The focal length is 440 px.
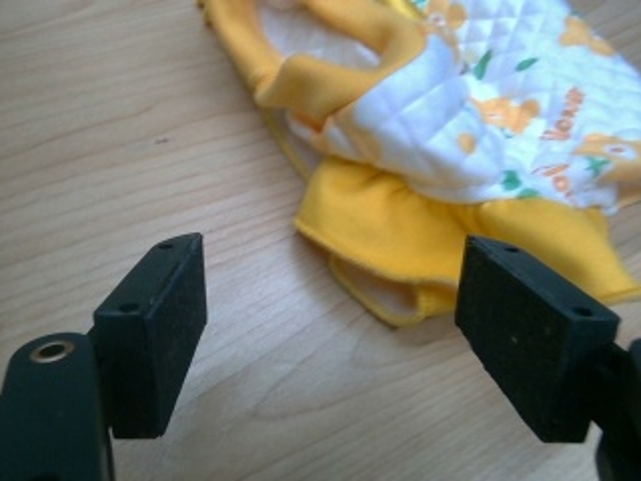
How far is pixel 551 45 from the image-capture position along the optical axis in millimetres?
185

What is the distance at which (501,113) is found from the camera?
177mm

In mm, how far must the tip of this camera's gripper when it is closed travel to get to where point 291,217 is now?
43

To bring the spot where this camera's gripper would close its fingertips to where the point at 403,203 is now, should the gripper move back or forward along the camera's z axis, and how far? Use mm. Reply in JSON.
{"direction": "forward", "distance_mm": 21}

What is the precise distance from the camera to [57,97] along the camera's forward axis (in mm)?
170

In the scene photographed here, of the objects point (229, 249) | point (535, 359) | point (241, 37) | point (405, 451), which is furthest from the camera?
point (241, 37)

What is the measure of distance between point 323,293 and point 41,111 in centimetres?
13.4

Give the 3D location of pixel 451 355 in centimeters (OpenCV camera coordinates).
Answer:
(3.9, 3.4, 13.1)

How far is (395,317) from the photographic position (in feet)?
0.43

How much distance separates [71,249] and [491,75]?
0.18 metres

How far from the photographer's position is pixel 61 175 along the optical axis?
14.8 centimetres

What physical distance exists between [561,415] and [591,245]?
54mm

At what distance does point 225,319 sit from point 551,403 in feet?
0.28

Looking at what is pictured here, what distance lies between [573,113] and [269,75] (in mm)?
113

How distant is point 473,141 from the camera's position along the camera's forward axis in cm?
12.6

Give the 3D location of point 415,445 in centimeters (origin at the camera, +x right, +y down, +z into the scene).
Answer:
(2.5, 5.4, 11.5)

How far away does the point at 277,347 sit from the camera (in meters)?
0.12

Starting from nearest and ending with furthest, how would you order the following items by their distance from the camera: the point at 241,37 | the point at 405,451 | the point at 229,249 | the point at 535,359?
the point at 535,359, the point at 405,451, the point at 229,249, the point at 241,37

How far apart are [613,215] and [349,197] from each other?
0.11 meters

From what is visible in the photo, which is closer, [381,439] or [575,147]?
[381,439]

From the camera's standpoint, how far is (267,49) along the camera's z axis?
0.16 metres

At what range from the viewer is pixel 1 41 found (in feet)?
0.61

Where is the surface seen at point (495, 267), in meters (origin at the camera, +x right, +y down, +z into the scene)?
(0.033, 0.005, 0.084)

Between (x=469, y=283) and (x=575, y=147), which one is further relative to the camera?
(x=575, y=147)

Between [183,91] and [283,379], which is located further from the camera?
[183,91]

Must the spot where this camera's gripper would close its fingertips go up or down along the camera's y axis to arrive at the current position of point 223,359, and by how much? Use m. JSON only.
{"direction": "down", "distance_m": 0.026}

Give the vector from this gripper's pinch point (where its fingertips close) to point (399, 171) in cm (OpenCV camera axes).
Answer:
(2.1, -2.8, 1.5)
